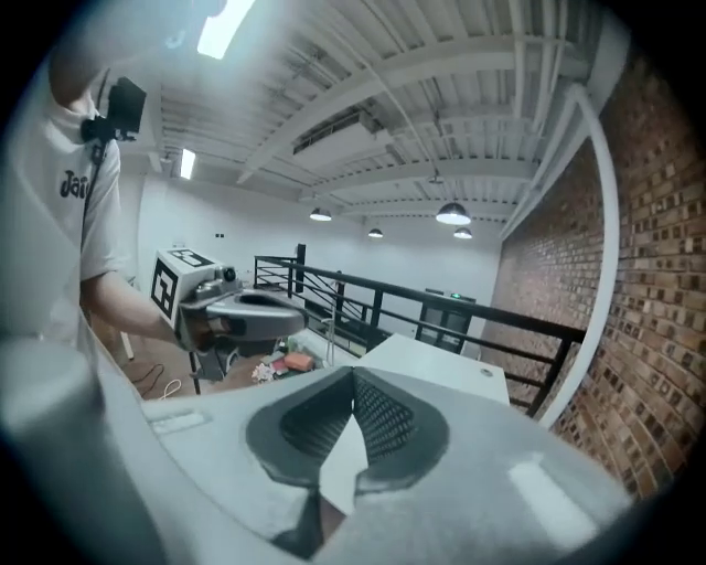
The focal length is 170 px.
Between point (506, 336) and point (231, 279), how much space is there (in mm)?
3681

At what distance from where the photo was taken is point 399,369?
0.63 m

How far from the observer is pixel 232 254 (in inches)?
144.34

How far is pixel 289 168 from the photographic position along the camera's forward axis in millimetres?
3188

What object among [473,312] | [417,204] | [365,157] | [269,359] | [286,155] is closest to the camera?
[473,312]

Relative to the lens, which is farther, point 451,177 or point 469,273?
point 469,273

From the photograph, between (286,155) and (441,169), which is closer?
(441,169)

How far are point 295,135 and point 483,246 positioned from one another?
5862 mm

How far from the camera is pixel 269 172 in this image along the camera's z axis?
3334 mm

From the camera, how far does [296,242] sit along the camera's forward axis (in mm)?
5002

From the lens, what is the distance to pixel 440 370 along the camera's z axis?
0.63m

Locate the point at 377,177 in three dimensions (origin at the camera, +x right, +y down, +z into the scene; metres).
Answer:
(0.453, -2.114, 2.956)

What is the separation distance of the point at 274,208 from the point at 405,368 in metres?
5.02

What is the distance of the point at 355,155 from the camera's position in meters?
2.15

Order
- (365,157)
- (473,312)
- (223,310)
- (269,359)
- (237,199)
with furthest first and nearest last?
(237,199)
(365,157)
(269,359)
(473,312)
(223,310)

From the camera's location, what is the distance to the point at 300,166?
122.05 inches

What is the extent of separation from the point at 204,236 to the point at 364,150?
3891mm

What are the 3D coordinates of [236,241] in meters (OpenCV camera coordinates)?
(-3.009, -1.098, 3.675)

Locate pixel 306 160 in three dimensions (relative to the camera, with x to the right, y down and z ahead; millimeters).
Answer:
(-802, -2038, 2332)

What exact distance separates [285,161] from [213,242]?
2.51 m

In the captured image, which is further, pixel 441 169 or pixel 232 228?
pixel 232 228

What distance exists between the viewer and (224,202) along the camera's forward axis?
320.3cm

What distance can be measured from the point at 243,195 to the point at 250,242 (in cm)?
122.5
